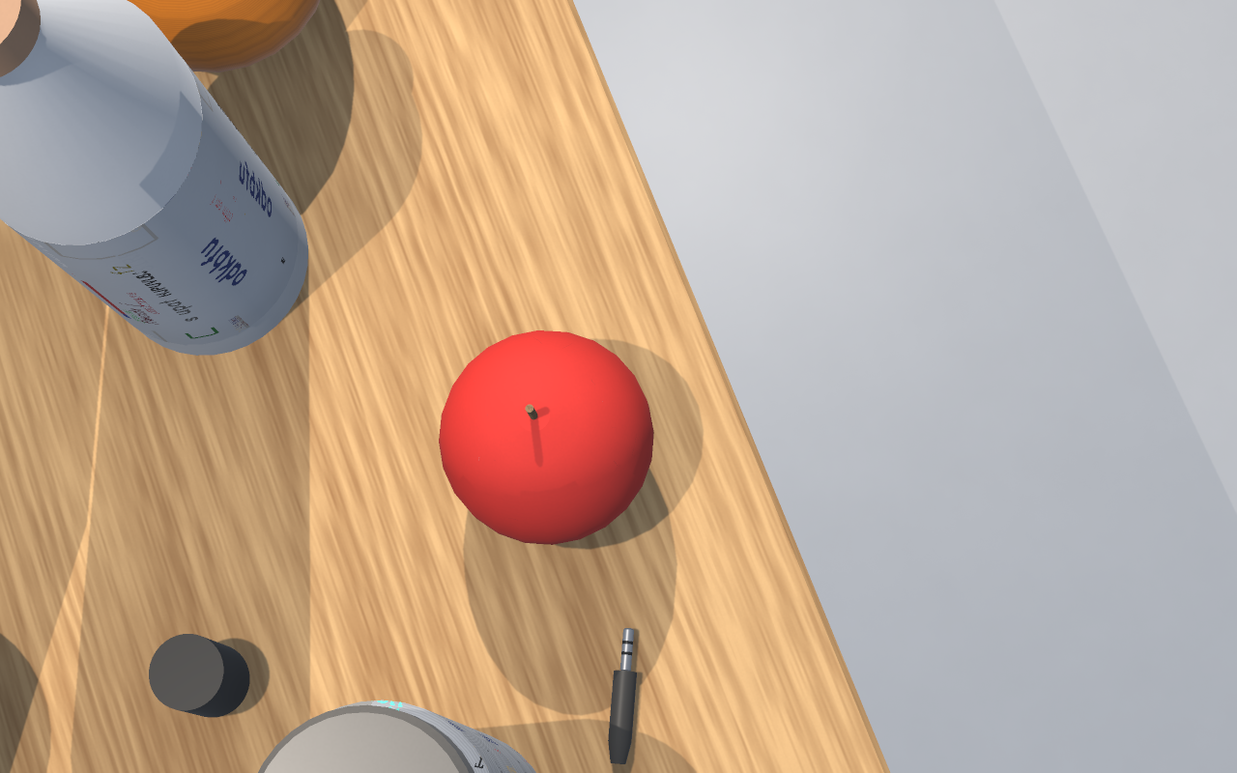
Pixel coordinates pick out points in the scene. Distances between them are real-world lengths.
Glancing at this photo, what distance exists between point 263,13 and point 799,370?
0.919 metres

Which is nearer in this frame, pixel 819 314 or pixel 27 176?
pixel 27 176

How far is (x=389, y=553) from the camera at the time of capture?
668 millimetres

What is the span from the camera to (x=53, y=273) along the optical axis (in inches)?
27.64

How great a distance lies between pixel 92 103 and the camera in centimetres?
52.6

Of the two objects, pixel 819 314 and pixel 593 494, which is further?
pixel 819 314

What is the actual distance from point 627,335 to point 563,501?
0.282ft

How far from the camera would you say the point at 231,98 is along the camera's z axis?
71.1 cm

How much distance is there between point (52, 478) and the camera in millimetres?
685

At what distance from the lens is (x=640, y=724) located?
2.126 feet

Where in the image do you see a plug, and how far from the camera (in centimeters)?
(622, 703), 64.2 centimeters

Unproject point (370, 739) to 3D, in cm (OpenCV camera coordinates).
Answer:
(-6.3, 9.0, 51.0)

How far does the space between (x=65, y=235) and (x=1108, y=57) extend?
1.169 m

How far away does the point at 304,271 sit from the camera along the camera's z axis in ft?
2.270

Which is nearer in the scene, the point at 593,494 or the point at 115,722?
the point at 593,494

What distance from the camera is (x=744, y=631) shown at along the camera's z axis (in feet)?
2.139

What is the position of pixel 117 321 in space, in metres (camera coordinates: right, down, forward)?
(-0.174, -0.023, 0.696)
